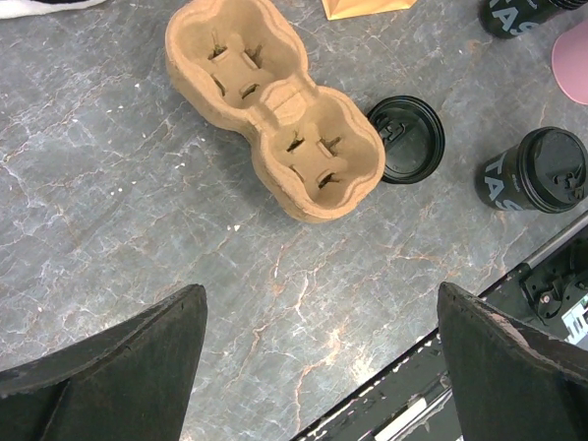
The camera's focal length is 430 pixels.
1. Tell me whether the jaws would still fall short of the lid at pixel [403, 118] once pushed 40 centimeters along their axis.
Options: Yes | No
No
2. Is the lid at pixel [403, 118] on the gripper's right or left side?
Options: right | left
right
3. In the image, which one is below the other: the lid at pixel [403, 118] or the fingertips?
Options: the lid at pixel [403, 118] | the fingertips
the fingertips
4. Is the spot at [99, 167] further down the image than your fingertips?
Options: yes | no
no
